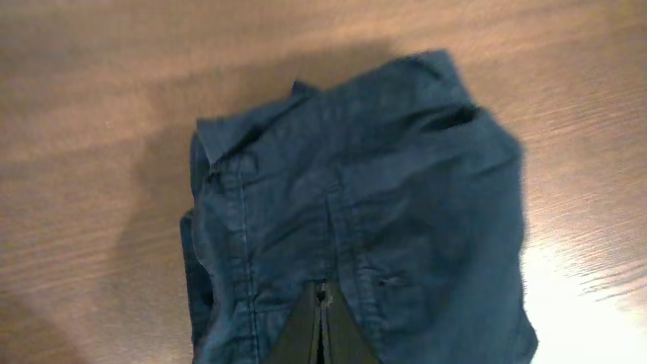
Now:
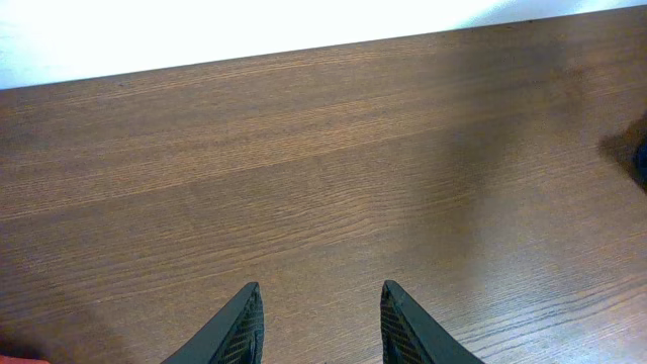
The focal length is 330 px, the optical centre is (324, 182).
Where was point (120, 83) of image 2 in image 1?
out of view
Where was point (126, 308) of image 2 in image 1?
[71, 297]
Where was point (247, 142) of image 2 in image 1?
[218, 78]
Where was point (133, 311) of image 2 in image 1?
[81, 301]
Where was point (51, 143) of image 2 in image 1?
out of view
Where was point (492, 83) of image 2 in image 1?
out of view
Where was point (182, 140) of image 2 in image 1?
[130, 76]
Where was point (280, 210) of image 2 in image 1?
hidden
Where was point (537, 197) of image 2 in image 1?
[586, 150]
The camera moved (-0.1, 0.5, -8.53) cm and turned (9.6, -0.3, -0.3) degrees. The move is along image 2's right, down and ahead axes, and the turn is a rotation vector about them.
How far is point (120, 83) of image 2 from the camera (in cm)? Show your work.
Same point in image 1: out of view, so can't triangulate
Estimated depth ~ 38.0 cm
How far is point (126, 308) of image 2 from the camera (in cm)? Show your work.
Same point in image 1: (71, 297)
Lens distortion: small
Without the rotation = (71, 297) rotated by (-9.6, 0.3, 0.3) degrees = (54, 361)
Disparity in x = 54 - 126 = -72 px
Pixels from centre = 54 - 324 = -270 px
Depth = (focal length * move right - pixels from centre * move ahead) / disparity = (330 * (-0.1) - (-270) * (-8.53)) / (-72) = (-33 - 2303.1) / (-72) = -2336.1 / (-72) = 32.4 cm
